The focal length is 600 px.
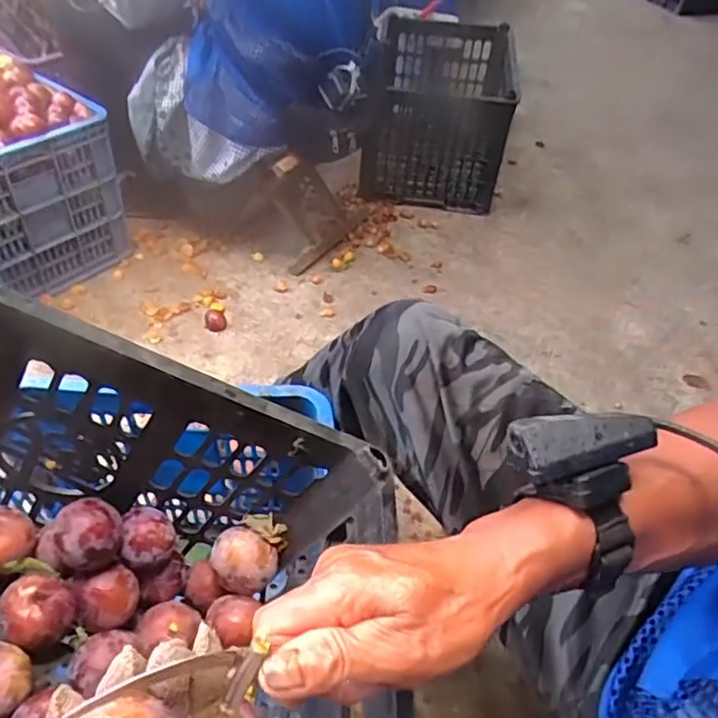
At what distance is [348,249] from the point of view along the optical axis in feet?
4.775

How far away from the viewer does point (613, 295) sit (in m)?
1.420

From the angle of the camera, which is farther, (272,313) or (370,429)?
(272,313)

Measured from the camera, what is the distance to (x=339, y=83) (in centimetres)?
112.2

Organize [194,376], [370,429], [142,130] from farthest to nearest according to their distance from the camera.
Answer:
1. [142,130]
2. [370,429]
3. [194,376]

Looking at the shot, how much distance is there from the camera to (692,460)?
0.328 m

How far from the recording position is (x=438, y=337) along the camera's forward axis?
1.775ft

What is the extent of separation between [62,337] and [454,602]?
1.014 feet

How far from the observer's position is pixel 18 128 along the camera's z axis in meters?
1.049

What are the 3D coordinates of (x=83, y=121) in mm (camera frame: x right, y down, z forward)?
(-520, -441, 1134)

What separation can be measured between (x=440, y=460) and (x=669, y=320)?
1055 mm

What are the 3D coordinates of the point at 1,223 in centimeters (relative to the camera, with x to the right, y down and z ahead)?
(-65.8, -24.6, 108.4)

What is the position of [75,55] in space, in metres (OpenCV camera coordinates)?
(-0.586, -0.620, 1.255)

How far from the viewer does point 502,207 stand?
5.603ft

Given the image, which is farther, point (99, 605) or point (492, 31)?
point (492, 31)

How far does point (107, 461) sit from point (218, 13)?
33.93 inches

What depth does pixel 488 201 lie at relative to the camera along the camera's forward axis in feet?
5.546

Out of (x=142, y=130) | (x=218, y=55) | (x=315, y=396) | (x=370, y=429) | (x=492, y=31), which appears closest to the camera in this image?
(x=370, y=429)

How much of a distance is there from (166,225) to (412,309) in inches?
42.99

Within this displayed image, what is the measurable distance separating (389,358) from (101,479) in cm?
27.7

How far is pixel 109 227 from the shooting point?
1295 millimetres

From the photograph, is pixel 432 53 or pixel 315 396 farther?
pixel 432 53

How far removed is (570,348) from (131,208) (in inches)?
44.68
